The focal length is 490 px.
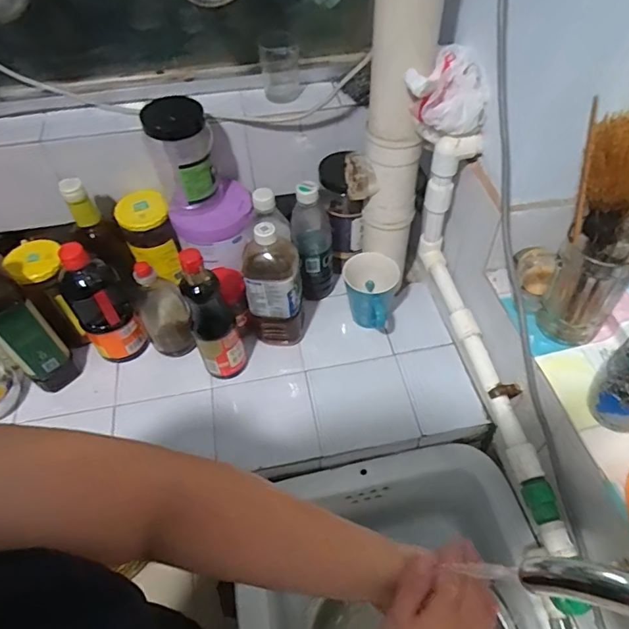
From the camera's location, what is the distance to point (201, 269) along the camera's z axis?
0.625 metres

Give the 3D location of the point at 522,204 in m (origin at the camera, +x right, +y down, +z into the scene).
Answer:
(0.253, -0.133, 0.593)

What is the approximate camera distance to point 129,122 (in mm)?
732

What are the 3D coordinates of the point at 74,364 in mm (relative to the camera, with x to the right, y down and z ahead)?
(-376, 79, 783)

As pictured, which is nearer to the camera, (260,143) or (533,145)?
(533,145)

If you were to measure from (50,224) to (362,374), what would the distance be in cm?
55.7

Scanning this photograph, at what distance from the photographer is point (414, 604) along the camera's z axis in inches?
14.30

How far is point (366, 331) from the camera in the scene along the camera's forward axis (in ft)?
2.729

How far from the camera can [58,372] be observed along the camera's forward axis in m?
0.767

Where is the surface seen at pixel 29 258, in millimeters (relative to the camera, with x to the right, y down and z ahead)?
(-416, -81, 740)

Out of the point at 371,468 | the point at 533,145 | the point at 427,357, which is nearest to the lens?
the point at 533,145

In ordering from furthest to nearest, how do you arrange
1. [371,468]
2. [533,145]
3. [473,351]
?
[371,468], [473,351], [533,145]

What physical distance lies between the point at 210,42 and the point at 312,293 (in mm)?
421

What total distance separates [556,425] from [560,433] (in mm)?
11

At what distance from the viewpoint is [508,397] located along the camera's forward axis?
1.983 ft

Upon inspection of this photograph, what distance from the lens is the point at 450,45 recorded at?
61.8 cm

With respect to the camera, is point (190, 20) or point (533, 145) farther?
point (190, 20)

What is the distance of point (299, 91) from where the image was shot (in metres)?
0.775

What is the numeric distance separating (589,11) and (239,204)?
1.618 feet

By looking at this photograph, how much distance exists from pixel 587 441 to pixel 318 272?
0.480 m

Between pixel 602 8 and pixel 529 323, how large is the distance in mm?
325

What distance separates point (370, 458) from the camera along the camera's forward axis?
0.721 m

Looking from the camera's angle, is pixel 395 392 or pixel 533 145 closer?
pixel 533 145
